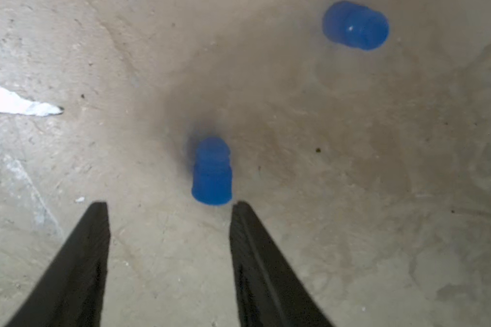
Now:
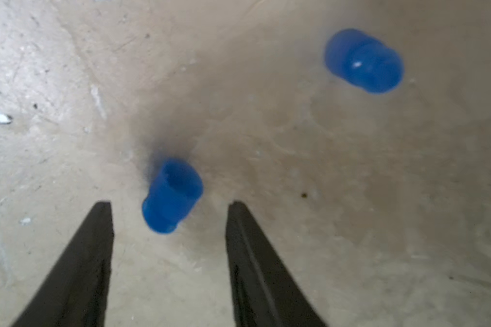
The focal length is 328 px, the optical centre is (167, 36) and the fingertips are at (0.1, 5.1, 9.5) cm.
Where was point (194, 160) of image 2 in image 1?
[221, 129]
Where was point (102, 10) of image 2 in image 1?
[134, 7]
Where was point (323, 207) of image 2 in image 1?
[335, 159]
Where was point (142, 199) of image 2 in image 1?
[179, 169]
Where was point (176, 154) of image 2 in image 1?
[205, 126]
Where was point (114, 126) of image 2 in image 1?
[151, 106]
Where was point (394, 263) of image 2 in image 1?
[402, 203]
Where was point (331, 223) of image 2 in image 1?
[344, 173]
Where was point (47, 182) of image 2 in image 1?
[97, 162]
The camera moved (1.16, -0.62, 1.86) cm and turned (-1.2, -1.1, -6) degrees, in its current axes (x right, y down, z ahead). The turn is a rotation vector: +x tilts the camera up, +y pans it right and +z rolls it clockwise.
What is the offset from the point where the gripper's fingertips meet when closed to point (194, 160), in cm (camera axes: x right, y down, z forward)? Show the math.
In image 1: (221, 129)
Lens distortion: small
Without the rotation = (221, 129) rotated by (1.2, 1.1, 6) degrees = (217, 127)
Parallax in y = 127 − 160 = -33 px
Pixels from centre = 127 − 36 = 91 px
Depth = (focal length × move down − pixels from centre × move ahead) / parallax = (328 × (-0.62) − 91 × 1.86) / (-33) = (-203.36 − 169.26) / (-33) = -372.62 / (-33) = 11.3 cm
Right of the camera ≈ 0.9 cm
Down from the camera ≈ 4.0 cm
From the fingertips = (right, down, depth) − fingertips = (0.9, 4.0, 11.3) − (0.1, 5.1, 9.5) = (0.8, -1.1, 1.8) cm
Between the fingers? no
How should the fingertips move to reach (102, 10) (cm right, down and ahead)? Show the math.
In image 1: (134, 7)
Lens distortion: small
Without the rotation = (134, 7) rotated by (1.2, 1.1, 6) degrees = (144, -3)
Parallax in x = 144 − 102 = 42 px
Pixels from centre = 144 − 167 = -23 px
Depth = (focal length × move right − pixels from centre × move ahead) / parallax = (328 × 1.16 − (-23) × 1.86) / 42 = (380.48 − (-42.78)) / 42 = 423.26 / 42 = 10.1 cm
Right of the camera = (x − centre x) × depth / focal length = (102 − 167) × 10.1 / 328 = -2.0 cm
Down from the camera = (y − centre y) × depth / focal length = (10 − 36) × 10.1 / 328 = -0.8 cm
From the fingertips = (right, down, depth) − fingertips = (-2.0, -0.8, 10.1) − (0.1, 5.1, 9.5) = (-2.1, -5.9, 0.6) cm
Between the fingers? no
